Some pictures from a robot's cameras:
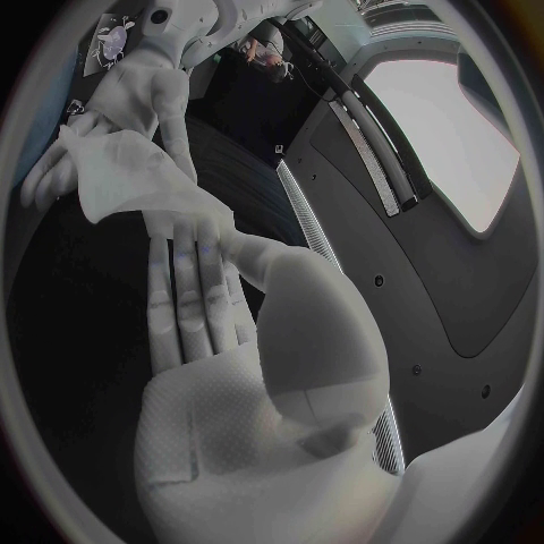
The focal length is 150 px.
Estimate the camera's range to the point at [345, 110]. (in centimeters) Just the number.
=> 33.9
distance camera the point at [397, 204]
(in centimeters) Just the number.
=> 28.6
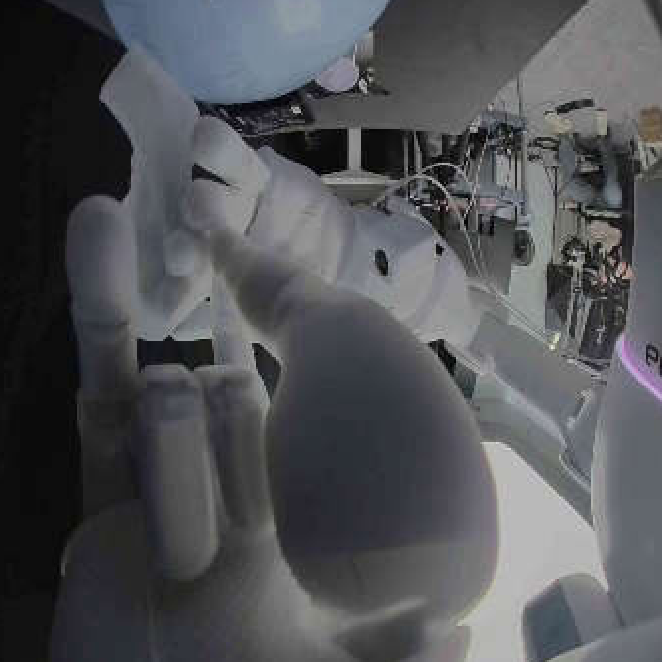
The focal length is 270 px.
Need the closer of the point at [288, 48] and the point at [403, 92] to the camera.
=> point at [288, 48]
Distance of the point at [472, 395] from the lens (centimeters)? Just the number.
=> 317.9
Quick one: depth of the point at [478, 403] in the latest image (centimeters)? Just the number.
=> 312.8
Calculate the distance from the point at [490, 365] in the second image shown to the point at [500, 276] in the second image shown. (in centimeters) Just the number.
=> 116.2
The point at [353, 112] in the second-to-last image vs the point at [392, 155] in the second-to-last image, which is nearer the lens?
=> point at [392, 155] in the second-to-last image
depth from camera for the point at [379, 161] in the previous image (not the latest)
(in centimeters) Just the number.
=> 30.4
